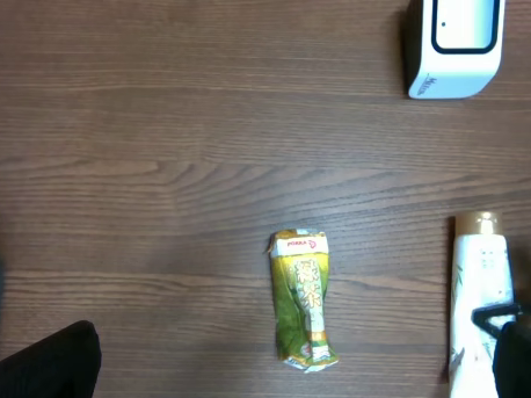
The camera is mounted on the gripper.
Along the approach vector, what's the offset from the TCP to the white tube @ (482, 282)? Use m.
0.243 m
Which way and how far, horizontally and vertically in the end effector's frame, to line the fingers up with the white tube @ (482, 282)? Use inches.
7.8 in right, 6.5 in down
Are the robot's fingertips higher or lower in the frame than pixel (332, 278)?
lower
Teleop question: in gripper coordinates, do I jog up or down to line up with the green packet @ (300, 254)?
down
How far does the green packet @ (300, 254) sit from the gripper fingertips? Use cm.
27.6 cm
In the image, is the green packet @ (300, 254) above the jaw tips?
yes
